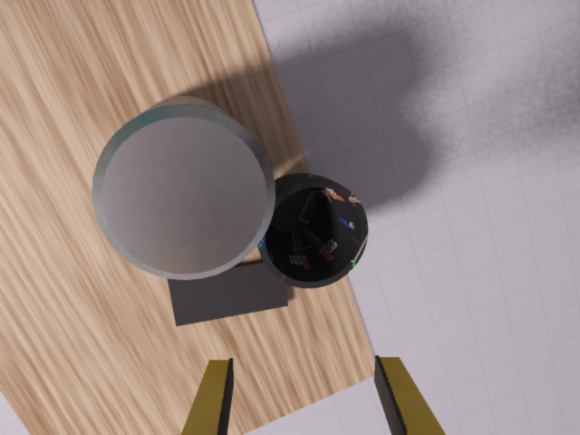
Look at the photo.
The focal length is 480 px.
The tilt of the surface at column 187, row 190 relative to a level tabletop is 0°.
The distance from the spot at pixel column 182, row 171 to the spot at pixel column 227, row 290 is 15 centimeters.
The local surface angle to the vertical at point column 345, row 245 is 4°.
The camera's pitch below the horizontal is 70°.
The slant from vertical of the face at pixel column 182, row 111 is 45°.
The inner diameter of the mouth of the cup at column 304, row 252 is 5 centimeters.
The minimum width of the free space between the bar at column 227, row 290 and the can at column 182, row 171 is 4 centimeters.
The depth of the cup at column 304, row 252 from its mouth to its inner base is 6 centimeters.
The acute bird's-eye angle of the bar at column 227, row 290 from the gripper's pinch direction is 6°.
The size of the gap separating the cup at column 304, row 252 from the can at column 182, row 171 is 1 centimeter.
